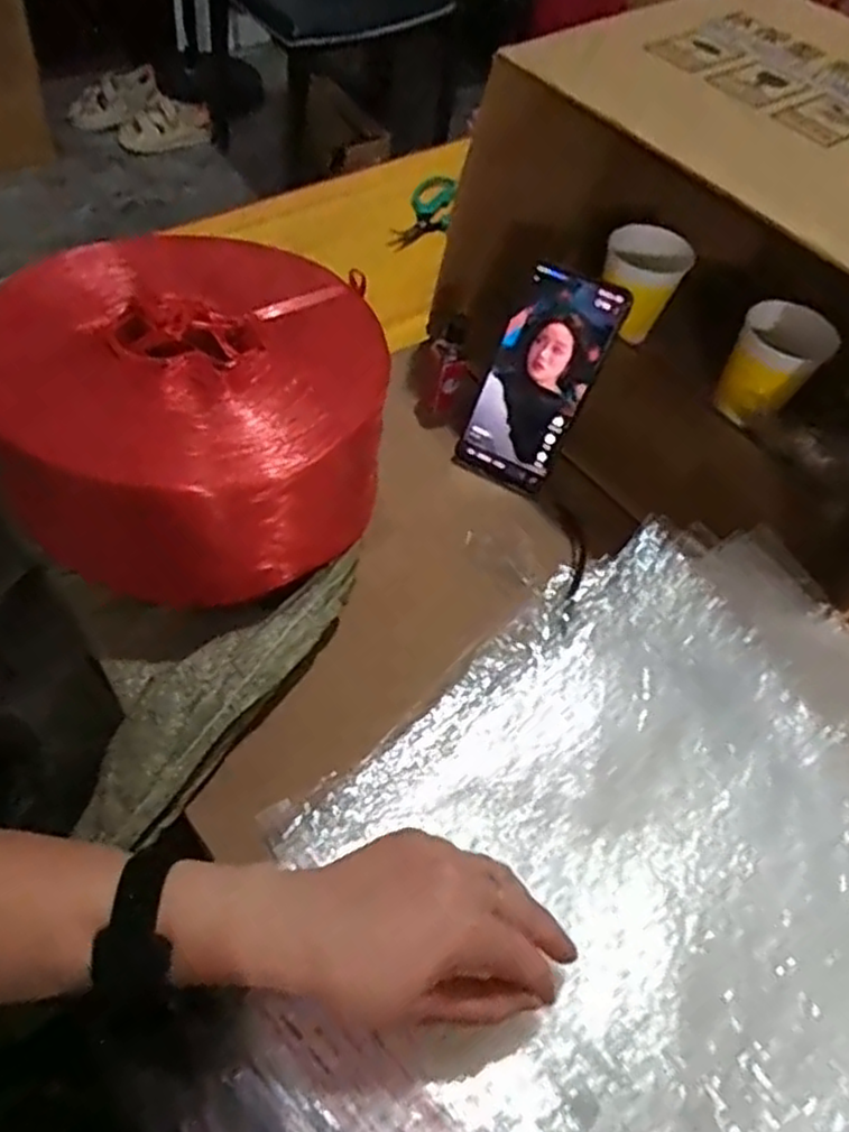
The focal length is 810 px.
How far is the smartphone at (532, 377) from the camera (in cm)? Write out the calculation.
Edge pixels: (588, 278), (490, 478)
True size across the view: about 16.4 cm
Size in pixels = sqrt((588 - 490)^2 + (478 - 278)^2) = 223 px
Depth = focal length * true size / size in pixels = 810 * 16.4 / 223 = 59.6 cm
